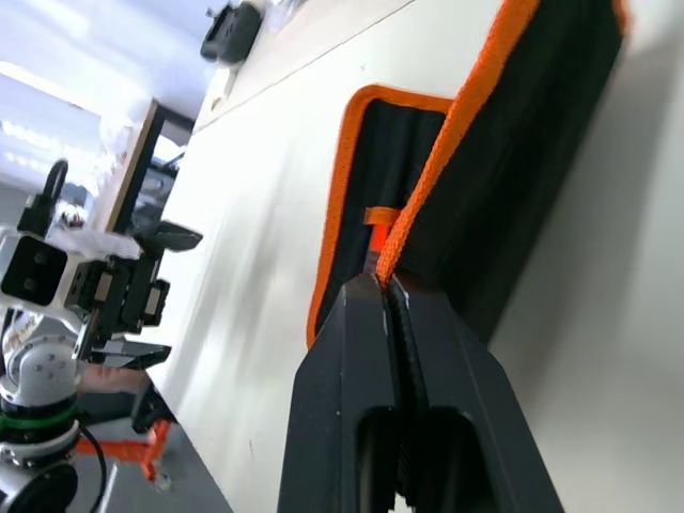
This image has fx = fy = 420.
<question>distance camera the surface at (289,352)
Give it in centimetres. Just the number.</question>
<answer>30.1</answer>
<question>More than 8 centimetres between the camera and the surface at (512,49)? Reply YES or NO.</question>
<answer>YES.</answer>
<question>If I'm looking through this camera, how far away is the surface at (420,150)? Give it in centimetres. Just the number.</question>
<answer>23.3</answer>
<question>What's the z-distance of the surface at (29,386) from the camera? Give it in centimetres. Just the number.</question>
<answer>33.7</answer>
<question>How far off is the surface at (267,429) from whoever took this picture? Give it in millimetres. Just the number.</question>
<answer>292</answer>
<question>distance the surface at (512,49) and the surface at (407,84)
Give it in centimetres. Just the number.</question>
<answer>17.7</answer>
